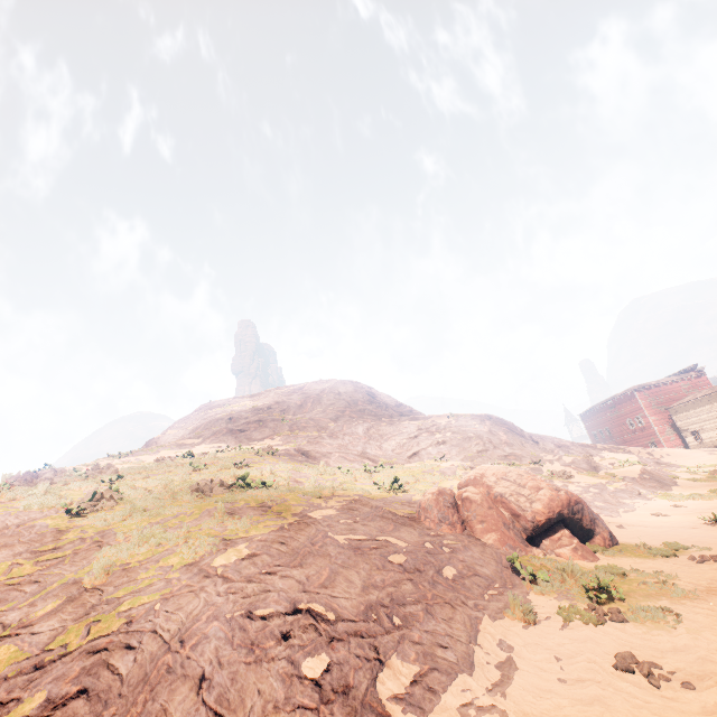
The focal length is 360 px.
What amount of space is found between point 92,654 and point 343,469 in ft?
44.9

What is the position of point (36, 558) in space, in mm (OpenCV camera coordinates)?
(-6408, 3979, 7133)

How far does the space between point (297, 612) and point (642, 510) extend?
17301 millimetres

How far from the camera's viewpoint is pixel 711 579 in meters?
7.68

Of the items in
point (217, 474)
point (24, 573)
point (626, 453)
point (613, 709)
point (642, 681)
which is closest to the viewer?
point (613, 709)

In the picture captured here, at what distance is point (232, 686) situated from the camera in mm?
4469

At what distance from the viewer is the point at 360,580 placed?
6656mm

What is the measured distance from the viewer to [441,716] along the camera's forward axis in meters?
4.32

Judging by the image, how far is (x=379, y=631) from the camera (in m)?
5.56

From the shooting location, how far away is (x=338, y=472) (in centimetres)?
1753

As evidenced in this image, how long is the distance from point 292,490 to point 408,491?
4.86m

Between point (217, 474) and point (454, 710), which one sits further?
point (217, 474)

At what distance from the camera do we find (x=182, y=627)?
5090mm

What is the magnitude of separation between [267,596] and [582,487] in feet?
61.8

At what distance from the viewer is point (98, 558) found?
22.8 feet

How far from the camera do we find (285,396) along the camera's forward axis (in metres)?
47.7

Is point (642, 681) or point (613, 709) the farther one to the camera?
point (642, 681)

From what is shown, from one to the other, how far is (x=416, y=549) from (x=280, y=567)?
10.4ft

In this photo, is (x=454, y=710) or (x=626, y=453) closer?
(x=454, y=710)

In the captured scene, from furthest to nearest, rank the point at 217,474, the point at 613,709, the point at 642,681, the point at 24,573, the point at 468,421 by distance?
the point at 468,421 > the point at 217,474 > the point at 24,573 > the point at 642,681 > the point at 613,709

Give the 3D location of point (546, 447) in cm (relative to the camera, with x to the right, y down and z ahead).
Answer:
(2020, 959, 3859)

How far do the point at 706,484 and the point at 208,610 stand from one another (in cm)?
2794

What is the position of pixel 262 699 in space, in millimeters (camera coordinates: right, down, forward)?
(-1173, 4178, 4391)
